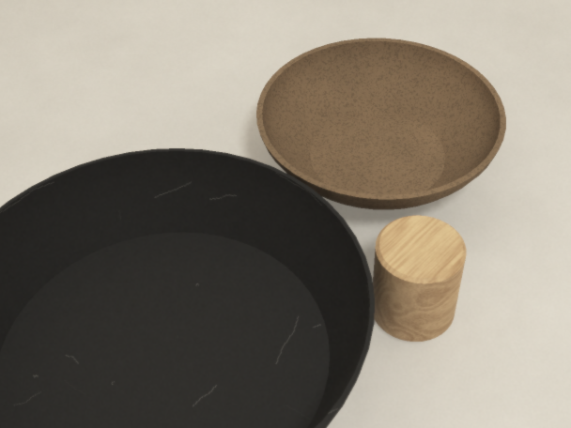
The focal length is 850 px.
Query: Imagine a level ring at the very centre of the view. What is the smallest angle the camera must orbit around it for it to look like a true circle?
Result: 43 deg
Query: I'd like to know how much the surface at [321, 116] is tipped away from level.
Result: 39 deg
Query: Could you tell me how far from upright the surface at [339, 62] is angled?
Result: 31 deg
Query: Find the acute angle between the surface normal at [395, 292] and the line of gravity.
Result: 90 deg
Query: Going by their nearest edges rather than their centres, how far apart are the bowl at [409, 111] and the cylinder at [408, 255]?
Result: 13 millimetres
